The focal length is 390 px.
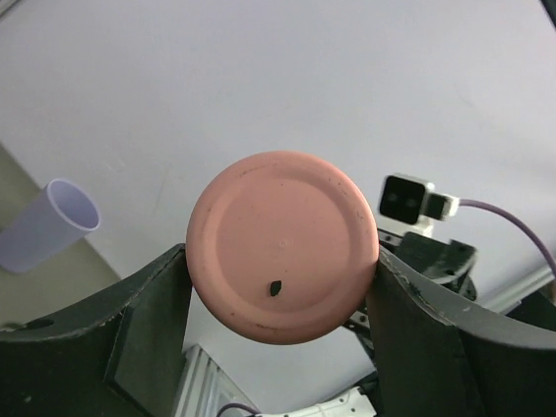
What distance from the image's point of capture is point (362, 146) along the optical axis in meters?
0.742

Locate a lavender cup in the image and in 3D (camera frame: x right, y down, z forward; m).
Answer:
(45, 226), at (-0.302, 0.024, 0.494)

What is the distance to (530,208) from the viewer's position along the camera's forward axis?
0.784 m

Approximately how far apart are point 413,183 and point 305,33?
448 mm

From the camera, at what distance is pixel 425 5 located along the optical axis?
2.241ft

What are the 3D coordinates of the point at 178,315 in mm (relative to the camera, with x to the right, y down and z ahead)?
(-32, 34, 122)

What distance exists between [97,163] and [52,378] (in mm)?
753

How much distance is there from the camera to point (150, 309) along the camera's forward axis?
96 millimetres

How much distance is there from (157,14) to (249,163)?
67.2 centimetres

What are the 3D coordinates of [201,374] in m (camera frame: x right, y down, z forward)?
(-0.156, 0.336, 0.780)

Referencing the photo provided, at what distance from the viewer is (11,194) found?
0.622 m

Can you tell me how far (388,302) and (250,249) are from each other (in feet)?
0.143

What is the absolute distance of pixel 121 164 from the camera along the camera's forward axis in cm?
73.4

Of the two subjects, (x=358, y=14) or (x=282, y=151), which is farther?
(x=358, y=14)

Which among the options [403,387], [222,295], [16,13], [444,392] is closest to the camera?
[444,392]

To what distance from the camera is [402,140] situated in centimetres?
74.2

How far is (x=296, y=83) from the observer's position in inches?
27.92

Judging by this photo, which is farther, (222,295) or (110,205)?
(110,205)
